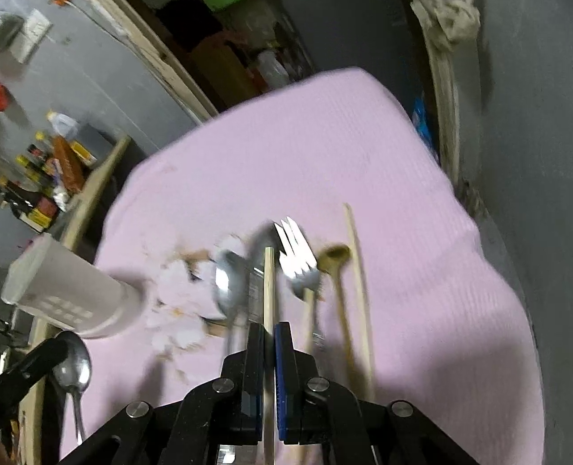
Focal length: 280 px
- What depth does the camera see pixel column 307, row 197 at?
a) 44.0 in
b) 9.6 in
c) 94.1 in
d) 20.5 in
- b) 9.6 in
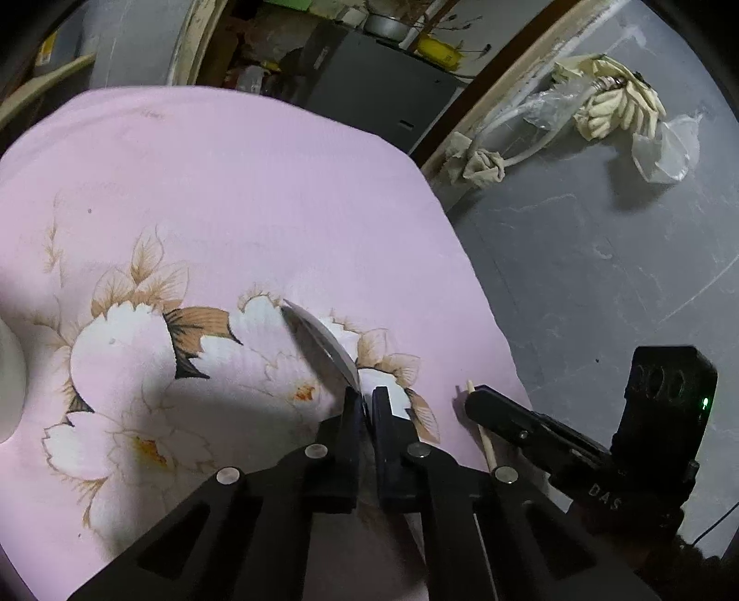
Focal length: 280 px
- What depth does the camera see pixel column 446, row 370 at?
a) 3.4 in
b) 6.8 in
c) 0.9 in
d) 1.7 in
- b) 6.8 in
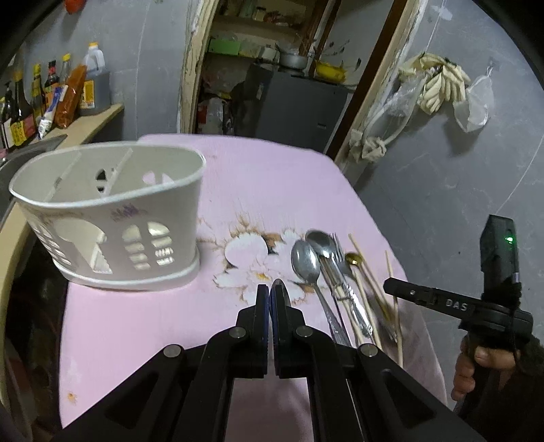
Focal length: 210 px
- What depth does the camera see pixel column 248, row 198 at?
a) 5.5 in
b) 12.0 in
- b) 12.0 in
